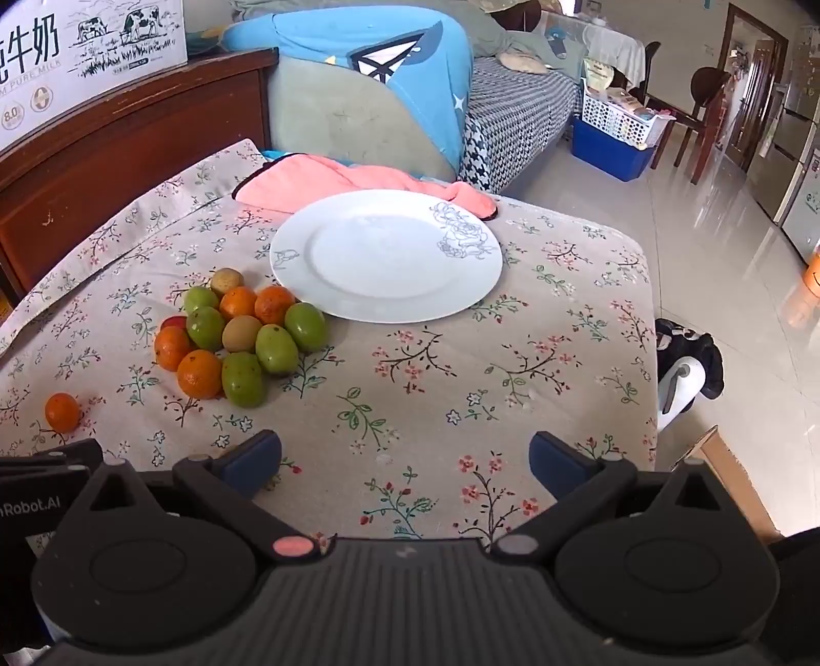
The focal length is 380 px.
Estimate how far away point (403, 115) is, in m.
0.439
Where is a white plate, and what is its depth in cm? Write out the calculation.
Pixel: (368, 255)
Opposite edges: (270, 256), (501, 256)
Size in pixels = 501 − 270 = 231 px
Physical size ≈ 20.2 cm
Depth = focal length × physical size ÷ size in pixels = 380 × 20.2 ÷ 231 = 33.2 cm
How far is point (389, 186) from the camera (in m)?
0.406
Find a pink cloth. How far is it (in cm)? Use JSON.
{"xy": [288, 183], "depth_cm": 39.2}
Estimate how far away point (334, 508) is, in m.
0.192
